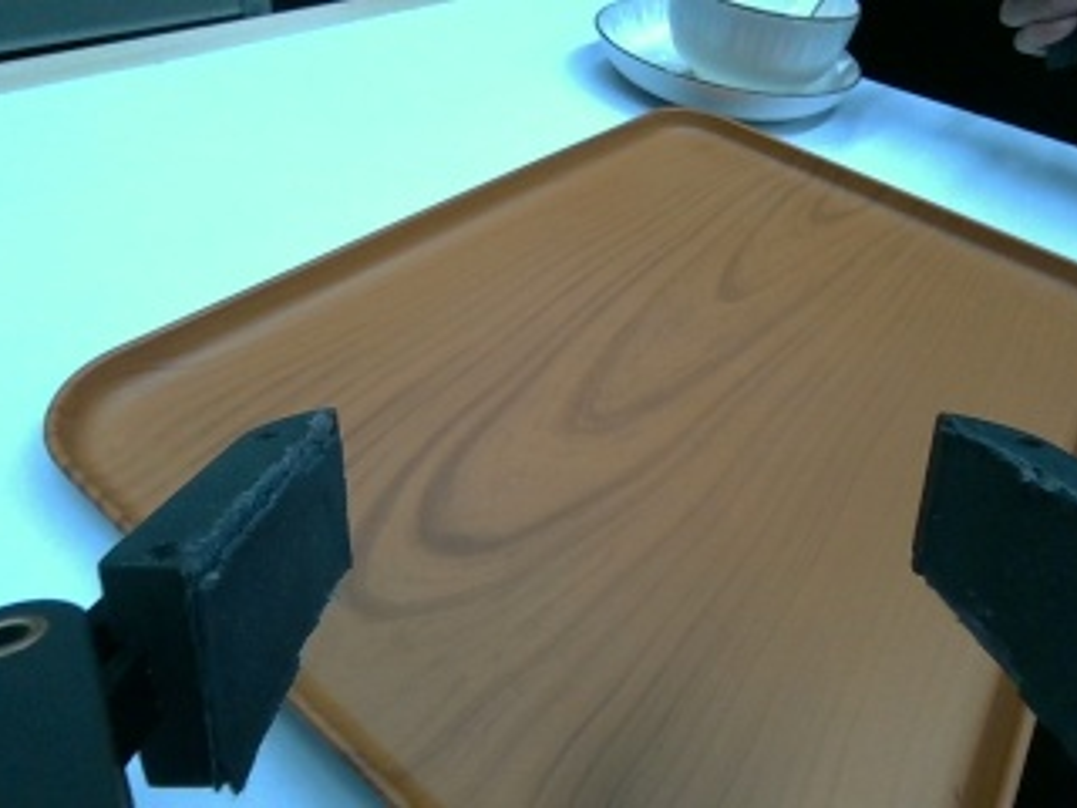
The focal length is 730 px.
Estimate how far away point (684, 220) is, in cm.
35.6
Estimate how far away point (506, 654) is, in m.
0.187
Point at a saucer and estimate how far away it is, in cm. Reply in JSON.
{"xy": [671, 85], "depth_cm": 44.3}
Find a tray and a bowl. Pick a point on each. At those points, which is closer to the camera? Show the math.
Tray: pixel (641, 355), depth ≈ 28.0 cm
Bowl: pixel (755, 42), depth ≈ 42.5 cm
Depths: 28.0 < 42.5
Closer to the camera: tray
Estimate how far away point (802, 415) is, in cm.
26.6
